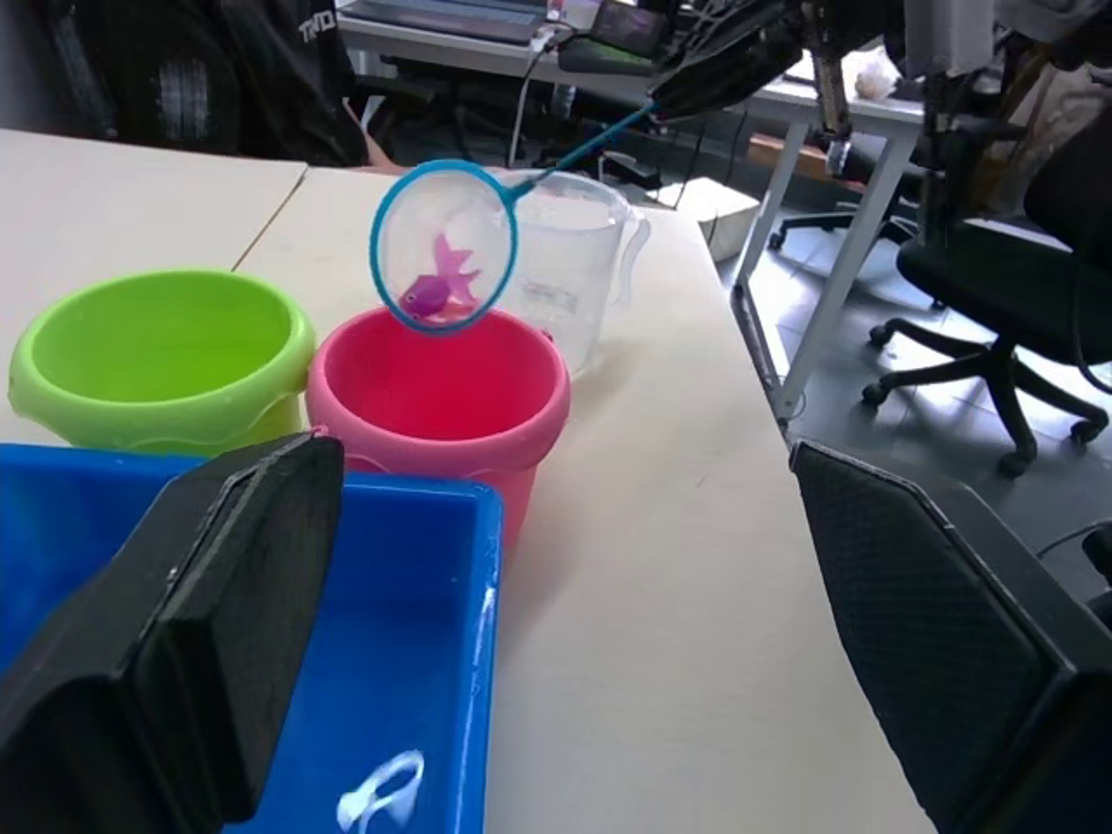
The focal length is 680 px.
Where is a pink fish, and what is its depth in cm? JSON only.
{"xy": [426, 299], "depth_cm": 28.5}
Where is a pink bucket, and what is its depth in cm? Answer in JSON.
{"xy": [492, 383], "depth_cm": 32.2}
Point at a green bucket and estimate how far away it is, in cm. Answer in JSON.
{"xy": [110, 357], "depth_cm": 30.1}
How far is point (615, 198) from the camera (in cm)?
41.5
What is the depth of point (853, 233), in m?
1.224
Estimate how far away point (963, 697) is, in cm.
6.4
